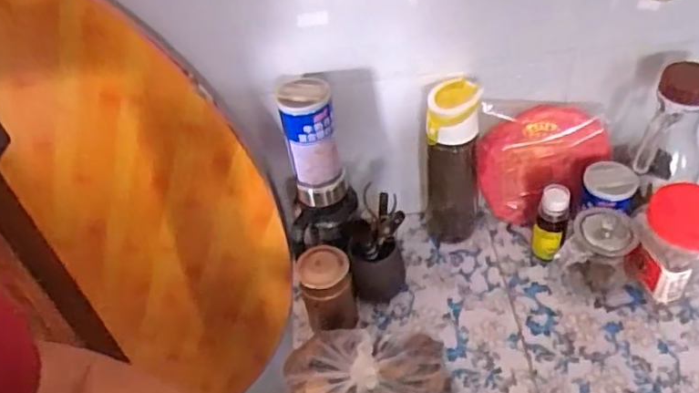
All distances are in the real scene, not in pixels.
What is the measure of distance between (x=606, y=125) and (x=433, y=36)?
0.272m

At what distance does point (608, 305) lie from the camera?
816mm

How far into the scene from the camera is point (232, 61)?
0.765 meters

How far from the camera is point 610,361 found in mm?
763

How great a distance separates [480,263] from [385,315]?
0.163 m

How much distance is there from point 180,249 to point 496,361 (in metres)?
0.453

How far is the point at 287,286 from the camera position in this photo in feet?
3.181

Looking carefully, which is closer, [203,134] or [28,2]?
[28,2]

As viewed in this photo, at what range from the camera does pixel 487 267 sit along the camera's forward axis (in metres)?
0.881

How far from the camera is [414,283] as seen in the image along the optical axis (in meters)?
0.868

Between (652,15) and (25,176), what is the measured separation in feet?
2.653

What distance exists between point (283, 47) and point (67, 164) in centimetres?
30.3

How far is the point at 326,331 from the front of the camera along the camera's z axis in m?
0.771

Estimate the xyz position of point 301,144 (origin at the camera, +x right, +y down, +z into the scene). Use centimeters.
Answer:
(-5.9, -6.4, 75.3)

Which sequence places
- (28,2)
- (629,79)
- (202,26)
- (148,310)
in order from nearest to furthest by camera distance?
(28,2)
(202,26)
(629,79)
(148,310)

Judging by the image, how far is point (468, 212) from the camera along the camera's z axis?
959 millimetres

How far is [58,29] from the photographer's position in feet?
2.184

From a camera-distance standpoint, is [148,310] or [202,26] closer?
[202,26]

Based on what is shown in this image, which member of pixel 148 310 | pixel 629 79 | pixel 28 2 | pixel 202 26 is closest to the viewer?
pixel 28 2

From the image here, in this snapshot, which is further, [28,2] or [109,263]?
[109,263]

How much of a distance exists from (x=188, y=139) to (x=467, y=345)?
0.436 m

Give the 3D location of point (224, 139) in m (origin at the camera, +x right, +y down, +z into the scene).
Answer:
(-0.155, -0.071, 0.764)

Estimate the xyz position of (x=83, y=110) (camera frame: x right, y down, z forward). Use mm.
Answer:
(-313, -101, 725)
